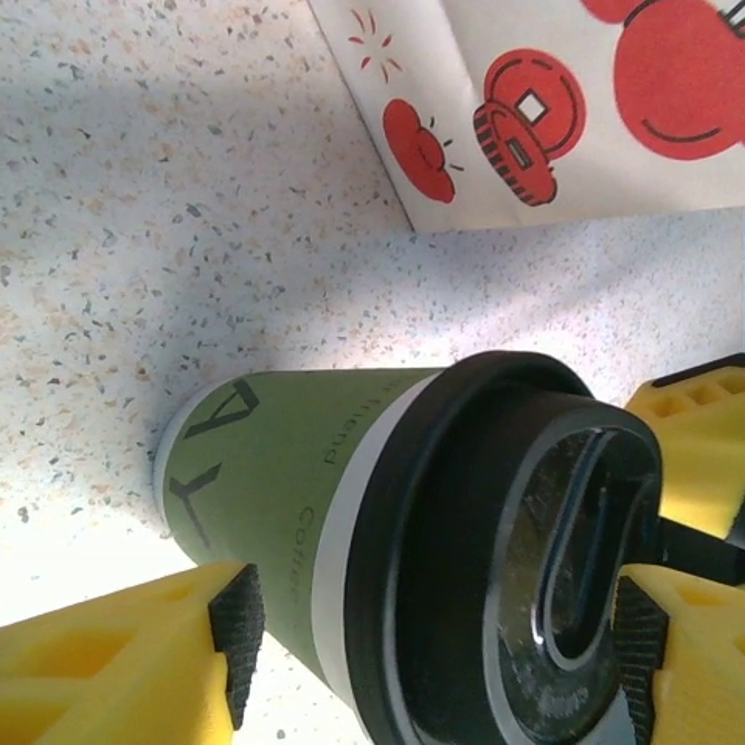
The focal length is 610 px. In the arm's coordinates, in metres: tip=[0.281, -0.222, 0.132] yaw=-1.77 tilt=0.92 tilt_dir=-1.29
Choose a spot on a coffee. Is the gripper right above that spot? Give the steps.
Coffee: pixel (396, 528)
Spot straight below the gripper: (363, 565)
Error right in the picture ≈ 0.003 m
Error up in the picture ≈ 0.007 m
Picture right, in the arm's axes = (cos(yaw), sin(yaw)) = (cos(-1.77), sin(-1.77)) = (-0.198, -0.980)
Picture up, in the arm's axes = (-sin(yaw), cos(yaw)) = (0.980, -0.198)
Move = error right × picture right + error up × picture up = 0.003 × (-0.198, -0.980) + 0.007 × (0.980, -0.198) = (0.006, -0.004) m
Goal = tip + move = (0.281, -0.222) + (0.006, -0.004) = (0.287, -0.226) m
Length of the move = √(0.006² + (-0.004)²) = 0.007 m
Lined up (within 0.02 m)? 0.007 < 0.02, so yes
